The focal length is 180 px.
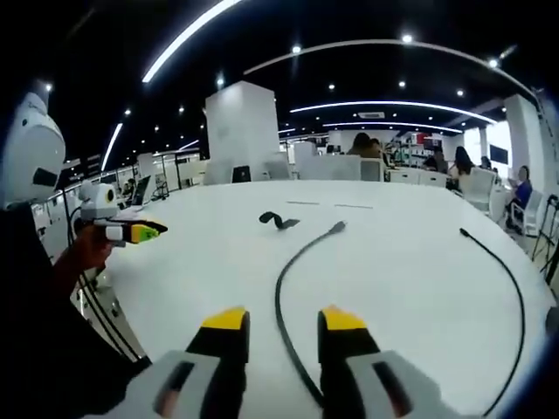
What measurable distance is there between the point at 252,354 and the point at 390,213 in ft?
1.527

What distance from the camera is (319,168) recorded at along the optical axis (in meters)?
1.296

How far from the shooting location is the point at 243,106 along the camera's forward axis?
2629mm

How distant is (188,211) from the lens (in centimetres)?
70.1

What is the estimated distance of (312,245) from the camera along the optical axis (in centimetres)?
32.0

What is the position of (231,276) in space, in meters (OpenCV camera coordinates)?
(-0.073, 0.080, 0.250)

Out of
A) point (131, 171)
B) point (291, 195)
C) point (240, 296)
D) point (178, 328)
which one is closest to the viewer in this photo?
point (178, 328)

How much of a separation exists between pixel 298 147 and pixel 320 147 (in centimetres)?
308.8

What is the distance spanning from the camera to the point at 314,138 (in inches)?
208.40

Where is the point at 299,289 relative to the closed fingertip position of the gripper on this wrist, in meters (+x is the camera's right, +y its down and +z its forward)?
(0.010, 0.027, 0.083)

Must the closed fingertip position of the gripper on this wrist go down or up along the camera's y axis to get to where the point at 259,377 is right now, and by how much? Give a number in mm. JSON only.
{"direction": "down", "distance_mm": 67}

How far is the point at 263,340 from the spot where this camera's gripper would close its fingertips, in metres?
0.063

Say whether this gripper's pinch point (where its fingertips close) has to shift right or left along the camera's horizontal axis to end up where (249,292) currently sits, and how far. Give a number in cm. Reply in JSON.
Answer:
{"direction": "left", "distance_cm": 5.1}

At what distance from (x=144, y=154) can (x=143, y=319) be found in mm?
6594

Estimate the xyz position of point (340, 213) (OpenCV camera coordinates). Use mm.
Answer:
(157, -21, 476)

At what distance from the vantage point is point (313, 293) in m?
0.201

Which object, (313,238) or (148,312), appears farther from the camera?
(313,238)

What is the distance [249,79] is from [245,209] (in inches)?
135.13

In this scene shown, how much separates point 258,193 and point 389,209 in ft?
2.075

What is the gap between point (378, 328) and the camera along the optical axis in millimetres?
134

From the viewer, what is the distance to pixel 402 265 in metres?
0.219

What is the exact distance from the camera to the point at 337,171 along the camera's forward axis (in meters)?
1.218

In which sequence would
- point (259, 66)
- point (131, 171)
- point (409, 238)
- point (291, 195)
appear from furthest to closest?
point (131, 171) → point (259, 66) → point (291, 195) → point (409, 238)

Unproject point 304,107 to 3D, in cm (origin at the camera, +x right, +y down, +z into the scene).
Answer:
(66.5, -335.0, 464.6)

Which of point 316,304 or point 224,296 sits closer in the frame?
point 316,304

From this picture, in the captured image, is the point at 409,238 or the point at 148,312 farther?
the point at 409,238

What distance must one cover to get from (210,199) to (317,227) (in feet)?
2.288
